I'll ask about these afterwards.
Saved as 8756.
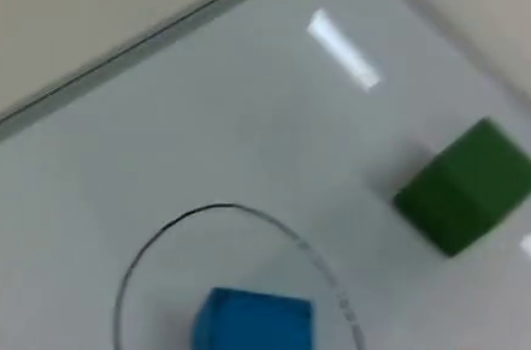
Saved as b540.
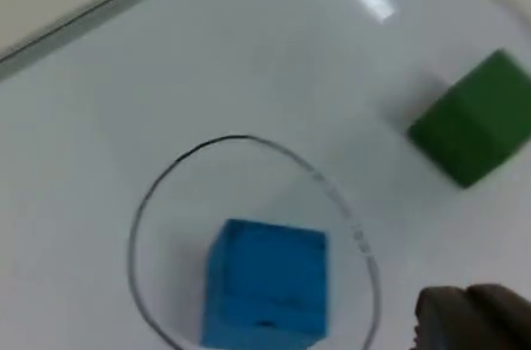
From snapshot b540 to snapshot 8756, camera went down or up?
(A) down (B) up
(B) up

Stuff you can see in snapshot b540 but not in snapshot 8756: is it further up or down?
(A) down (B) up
(A) down

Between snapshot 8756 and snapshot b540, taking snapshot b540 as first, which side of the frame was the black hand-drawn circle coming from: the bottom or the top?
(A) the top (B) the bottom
(A) the top

